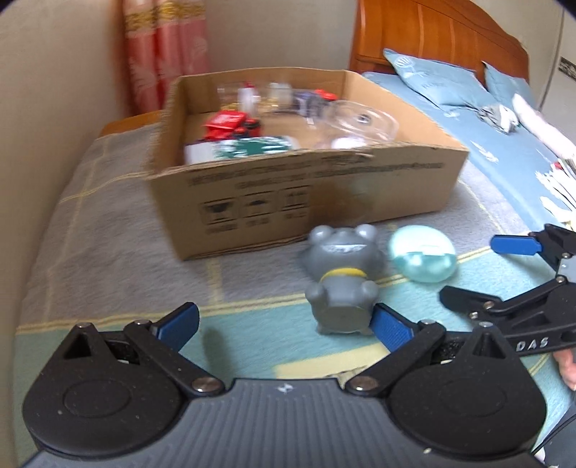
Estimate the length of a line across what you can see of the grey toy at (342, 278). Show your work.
Physical span ≈ 6.3 cm
Endpoints: (342, 228), (342, 333)
Span in pixels = 333 - 228 = 105 px
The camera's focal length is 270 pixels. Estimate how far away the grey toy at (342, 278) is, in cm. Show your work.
Distance from the camera = focal length * physical span / span in pixels = 270 * 6.3 / 105 = 16.2 cm
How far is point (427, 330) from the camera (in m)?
0.085
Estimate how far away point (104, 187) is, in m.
0.236
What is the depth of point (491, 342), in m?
0.071
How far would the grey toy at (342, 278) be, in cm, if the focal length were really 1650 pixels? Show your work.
Distance from the camera = focal length * physical span / span in pixels = 1650 * 6.3 / 105 = 99.0 cm
